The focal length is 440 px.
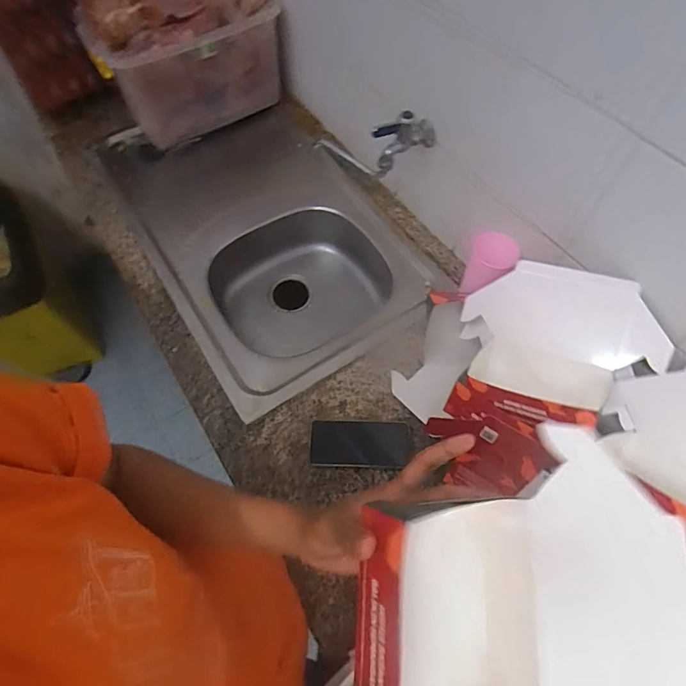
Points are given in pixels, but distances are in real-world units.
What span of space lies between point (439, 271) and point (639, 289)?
397mm

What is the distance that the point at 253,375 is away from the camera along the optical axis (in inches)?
33.13

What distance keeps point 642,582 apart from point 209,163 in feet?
4.123

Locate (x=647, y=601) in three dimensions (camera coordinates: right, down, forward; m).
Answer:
(0.236, 0.201, 0.339)

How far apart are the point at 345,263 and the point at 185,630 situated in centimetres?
89.0

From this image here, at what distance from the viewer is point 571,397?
68.1cm

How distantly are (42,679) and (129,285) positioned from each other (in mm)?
854

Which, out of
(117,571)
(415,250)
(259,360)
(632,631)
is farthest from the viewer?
(415,250)

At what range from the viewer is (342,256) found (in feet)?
3.705

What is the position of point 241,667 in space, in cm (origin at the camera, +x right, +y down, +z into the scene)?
(-10.0, 32.1, 43.2)

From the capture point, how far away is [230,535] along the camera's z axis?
1.325ft

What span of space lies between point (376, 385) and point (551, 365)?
11.59 inches

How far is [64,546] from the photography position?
26.7 cm

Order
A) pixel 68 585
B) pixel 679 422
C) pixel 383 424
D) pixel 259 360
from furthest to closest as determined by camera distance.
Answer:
pixel 259 360 → pixel 383 424 → pixel 679 422 → pixel 68 585

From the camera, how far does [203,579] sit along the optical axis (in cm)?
41.6

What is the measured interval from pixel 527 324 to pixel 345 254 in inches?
22.33

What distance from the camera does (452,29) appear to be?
96.6 cm

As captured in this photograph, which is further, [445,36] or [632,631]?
[445,36]

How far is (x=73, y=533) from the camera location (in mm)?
277

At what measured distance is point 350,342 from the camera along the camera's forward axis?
86.8 centimetres

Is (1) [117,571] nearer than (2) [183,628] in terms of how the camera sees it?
Yes

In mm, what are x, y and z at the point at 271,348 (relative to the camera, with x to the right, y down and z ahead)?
(-171, 13, 1048)

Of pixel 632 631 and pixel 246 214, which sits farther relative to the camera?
pixel 246 214
